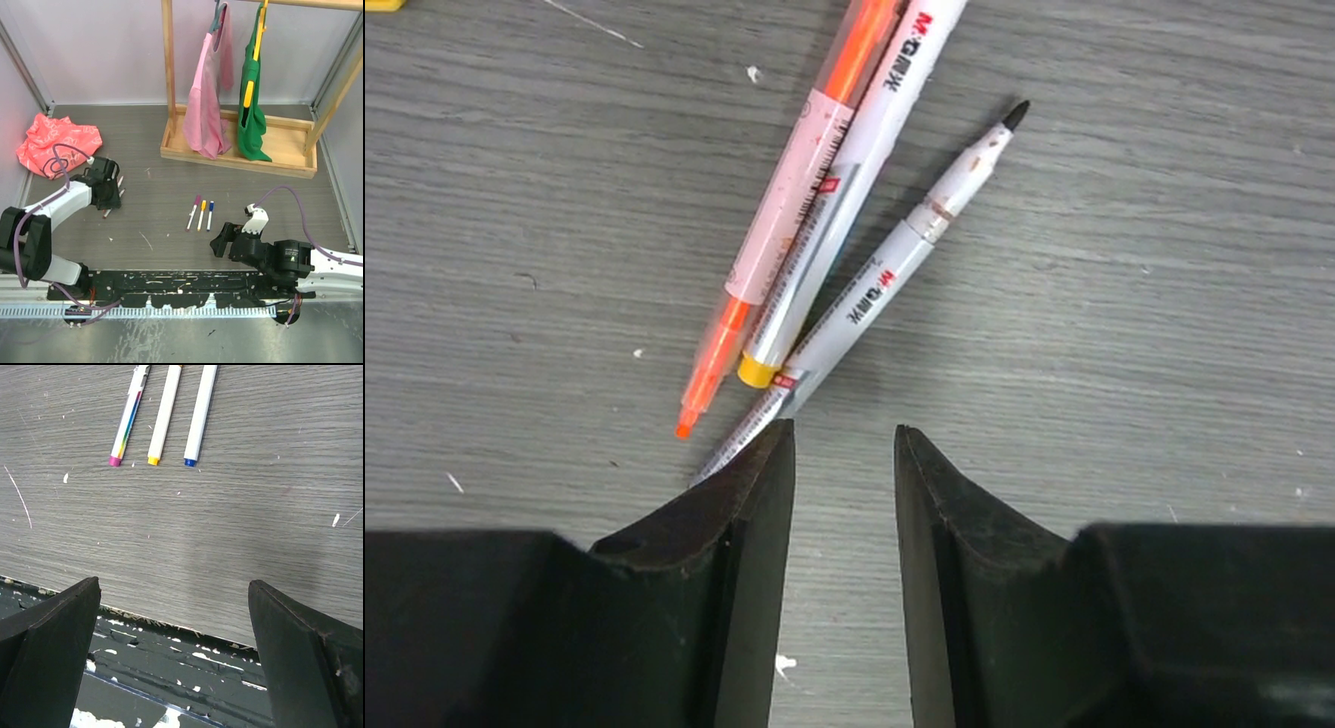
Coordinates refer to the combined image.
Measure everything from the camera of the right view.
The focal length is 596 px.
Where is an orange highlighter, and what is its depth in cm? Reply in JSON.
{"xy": [798, 182], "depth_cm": 12.9}
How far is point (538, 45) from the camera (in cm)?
12.0
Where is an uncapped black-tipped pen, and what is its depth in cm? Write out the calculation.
Location: (896, 257)
Opposite edges: (848, 283), (881, 311)
Span in the image = √((881 − 848)² + (311 − 283)²) = 43 px
Physical span ≈ 1.0 cm
Depth = focal length × physical span / span in the image = 596 × 1.0 / 43 = 13.9 cm
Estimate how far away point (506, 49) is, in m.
0.120
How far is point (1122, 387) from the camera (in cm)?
16.8
